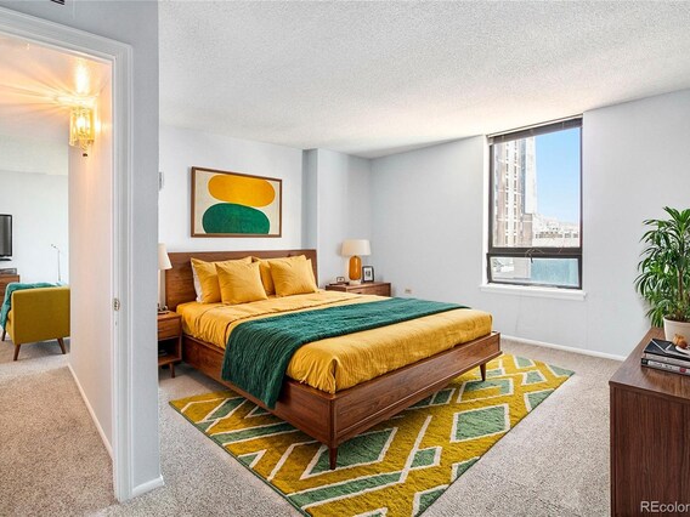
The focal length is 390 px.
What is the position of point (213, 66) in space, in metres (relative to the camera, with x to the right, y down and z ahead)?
(-0.97, -1.42, 2.84)

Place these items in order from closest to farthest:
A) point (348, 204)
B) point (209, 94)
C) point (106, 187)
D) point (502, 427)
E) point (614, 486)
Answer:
point (614, 486) < point (106, 187) < point (502, 427) < point (209, 94) < point (348, 204)

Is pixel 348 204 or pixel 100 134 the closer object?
pixel 100 134

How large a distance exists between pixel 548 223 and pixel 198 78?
398cm

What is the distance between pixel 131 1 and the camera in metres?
1.79

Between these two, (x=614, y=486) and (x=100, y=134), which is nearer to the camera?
(x=614, y=486)

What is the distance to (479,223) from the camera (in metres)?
4.97

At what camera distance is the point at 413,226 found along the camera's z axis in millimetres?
5659

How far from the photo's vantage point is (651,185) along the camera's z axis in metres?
3.78

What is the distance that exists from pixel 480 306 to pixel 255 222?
3048 millimetres

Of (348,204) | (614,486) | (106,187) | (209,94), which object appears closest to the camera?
(614,486)

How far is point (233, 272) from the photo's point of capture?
3.97m

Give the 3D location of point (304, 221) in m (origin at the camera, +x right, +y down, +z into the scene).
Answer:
(-0.59, -0.53, 5.55)

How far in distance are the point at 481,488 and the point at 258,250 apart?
3687mm

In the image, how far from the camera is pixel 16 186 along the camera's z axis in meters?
6.61

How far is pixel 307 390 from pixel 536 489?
127 centimetres

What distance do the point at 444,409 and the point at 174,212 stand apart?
336 centimetres

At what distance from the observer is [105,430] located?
2.34 m

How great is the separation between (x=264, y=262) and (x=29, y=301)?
2414 mm

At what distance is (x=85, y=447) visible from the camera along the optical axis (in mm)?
2306

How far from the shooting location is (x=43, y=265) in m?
6.92

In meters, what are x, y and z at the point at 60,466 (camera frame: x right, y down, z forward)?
(-1.58, 1.16, 2.10)
